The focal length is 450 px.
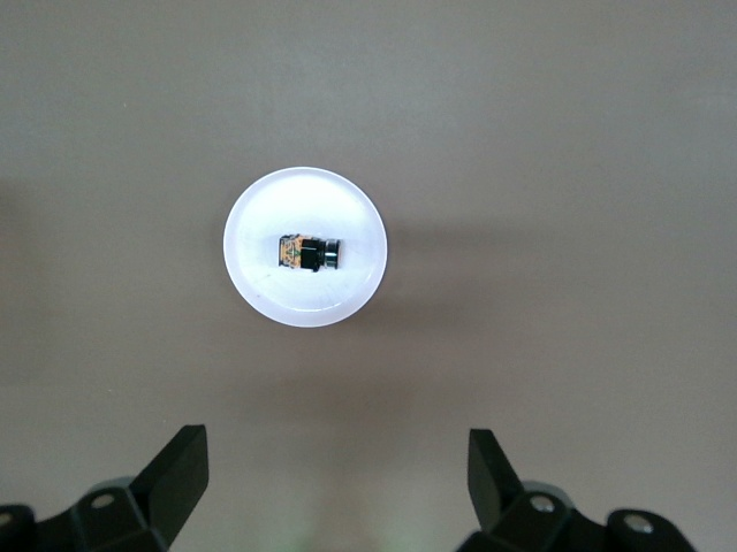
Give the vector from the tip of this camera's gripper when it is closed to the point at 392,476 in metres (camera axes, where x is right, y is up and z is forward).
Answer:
(0.039, -0.209, 0.436)

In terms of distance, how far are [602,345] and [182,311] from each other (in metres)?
0.52

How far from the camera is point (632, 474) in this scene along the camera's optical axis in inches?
23.70

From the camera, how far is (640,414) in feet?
1.91

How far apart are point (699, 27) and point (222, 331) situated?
0.63 meters

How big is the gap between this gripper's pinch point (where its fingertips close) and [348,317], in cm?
38.3

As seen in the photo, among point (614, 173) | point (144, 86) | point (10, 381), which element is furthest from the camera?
point (10, 381)

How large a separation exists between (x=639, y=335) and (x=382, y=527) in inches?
16.89

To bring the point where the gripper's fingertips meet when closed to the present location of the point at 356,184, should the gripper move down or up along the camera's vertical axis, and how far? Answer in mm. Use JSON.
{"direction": "up", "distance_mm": 166}

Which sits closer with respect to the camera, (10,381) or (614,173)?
(614,173)

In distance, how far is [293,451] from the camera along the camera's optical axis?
589 millimetres

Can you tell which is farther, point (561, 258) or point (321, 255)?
point (561, 258)

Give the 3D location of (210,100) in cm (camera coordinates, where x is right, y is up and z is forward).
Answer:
(-17.5, 19.3, 48.1)

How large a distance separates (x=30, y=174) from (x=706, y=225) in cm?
78.3

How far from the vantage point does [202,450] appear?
145 mm

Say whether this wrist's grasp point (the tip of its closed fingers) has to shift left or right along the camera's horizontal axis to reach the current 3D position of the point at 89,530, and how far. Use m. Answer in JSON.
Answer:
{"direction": "left", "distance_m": 0.051}

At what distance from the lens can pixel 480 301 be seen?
54.3 centimetres

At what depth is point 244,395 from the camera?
0.57 m

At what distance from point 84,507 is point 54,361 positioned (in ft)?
1.84

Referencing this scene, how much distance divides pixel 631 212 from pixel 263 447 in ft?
1.79

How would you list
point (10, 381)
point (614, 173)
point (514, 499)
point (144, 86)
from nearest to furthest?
point (514, 499) → point (144, 86) → point (614, 173) → point (10, 381)

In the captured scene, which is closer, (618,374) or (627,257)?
(627,257)

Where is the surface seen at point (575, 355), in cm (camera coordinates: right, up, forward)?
(25.8, -9.9, 56.1)

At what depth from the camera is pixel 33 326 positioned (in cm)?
54.1

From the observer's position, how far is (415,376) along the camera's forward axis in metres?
0.57

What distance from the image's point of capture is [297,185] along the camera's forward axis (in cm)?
50.3

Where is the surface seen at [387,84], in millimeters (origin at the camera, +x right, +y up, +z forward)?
(17, 209, 480)
